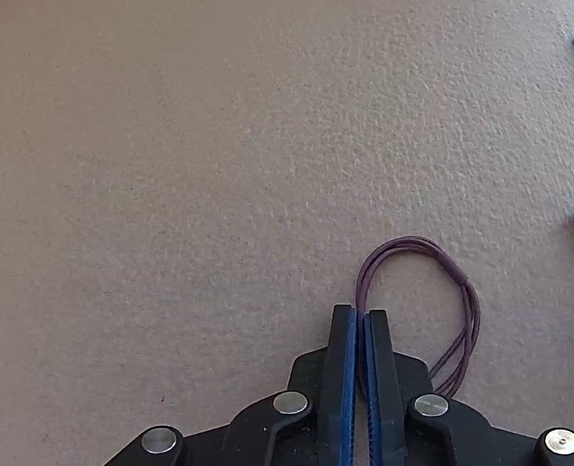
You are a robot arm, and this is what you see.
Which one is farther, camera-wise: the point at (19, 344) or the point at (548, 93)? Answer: the point at (548, 93)
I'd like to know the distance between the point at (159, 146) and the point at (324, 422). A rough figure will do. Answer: 11cm
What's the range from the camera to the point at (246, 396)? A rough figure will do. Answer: 12cm
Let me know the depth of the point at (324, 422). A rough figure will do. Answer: 8cm
